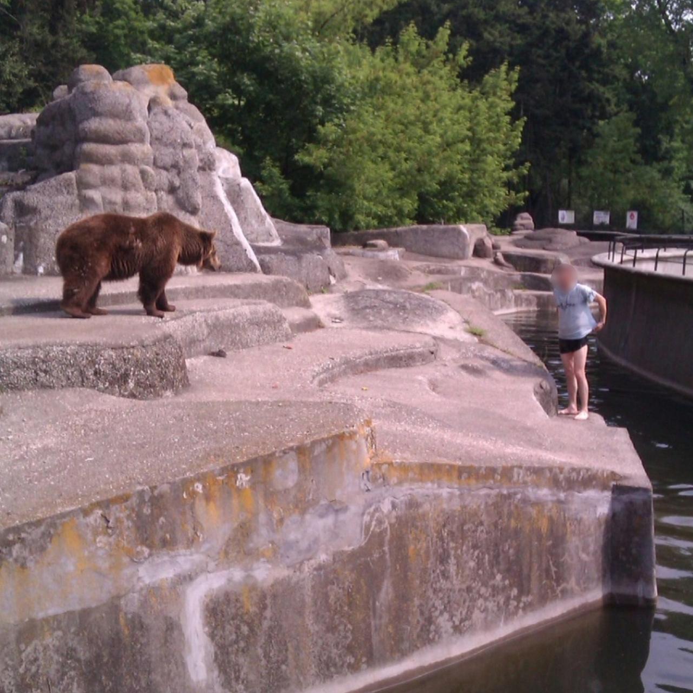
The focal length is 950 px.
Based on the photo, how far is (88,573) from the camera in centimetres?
407

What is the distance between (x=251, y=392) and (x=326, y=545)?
2.12 meters

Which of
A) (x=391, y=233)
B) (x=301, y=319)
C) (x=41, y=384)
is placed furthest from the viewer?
(x=391, y=233)

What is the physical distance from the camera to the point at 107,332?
6.65 meters

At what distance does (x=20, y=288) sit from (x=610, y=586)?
561 centimetres

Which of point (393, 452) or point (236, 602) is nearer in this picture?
point (236, 602)

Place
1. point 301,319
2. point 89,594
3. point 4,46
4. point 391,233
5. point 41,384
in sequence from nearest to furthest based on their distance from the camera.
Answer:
point 89,594, point 41,384, point 301,319, point 391,233, point 4,46

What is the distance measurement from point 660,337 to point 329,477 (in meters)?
10.8

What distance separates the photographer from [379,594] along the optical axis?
17.0 ft

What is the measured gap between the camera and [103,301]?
28.0 feet

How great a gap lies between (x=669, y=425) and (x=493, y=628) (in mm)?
6770

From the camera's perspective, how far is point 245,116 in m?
19.5

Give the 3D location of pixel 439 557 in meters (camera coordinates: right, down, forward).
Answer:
(0.53, 1.21, 5.49)

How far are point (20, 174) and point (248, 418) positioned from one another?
27.2 feet

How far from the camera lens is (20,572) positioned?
3.85 meters

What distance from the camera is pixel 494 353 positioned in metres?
10.6

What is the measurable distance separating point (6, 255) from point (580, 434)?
5.80 m

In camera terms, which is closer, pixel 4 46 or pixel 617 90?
pixel 4 46

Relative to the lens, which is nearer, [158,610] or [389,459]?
[158,610]

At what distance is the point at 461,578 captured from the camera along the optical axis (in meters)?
5.61

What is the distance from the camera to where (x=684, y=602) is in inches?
257

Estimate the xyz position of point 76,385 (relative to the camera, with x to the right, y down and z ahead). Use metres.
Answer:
(-1.70, 0.25, 6.01)

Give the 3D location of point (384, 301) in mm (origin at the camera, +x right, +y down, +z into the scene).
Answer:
(473, -561, 11820)
